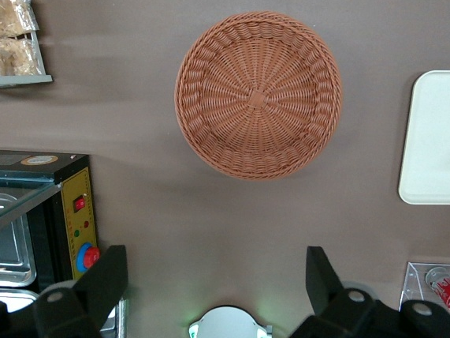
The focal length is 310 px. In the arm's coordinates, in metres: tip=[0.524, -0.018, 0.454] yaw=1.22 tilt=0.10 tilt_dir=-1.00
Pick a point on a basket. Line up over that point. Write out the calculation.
Basket: at (258, 92)
Going straight down, the gripper lands at: (247, 124)
Gap right in the image ≈ 0.019 m
Gap up in the image ≈ 0.060 m
Image right, in the arm's axes = (cos(yaw), sin(yaw)) = (cos(1.22), sin(1.22)) = (0.344, 0.939)
Image up, in the arm's axes = (-sin(yaw), cos(yaw)) = (-0.939, 0.344)
Move = gap right × image right + gap up × image up = 0.019 × (0.344, 0.939) + 0.060 × (-0.939, 0.344) = (-0.050, 0.038) m
Target = tip + move = (0.524, -0.018) + (-0.050, 0.038) = (0.474, 0.020) m
Distance to move = √((-0.050)² + 0.038²) = 0.063 m
Already lined up (within 0.02 m)? 0.063 ≥ 0.02, so no
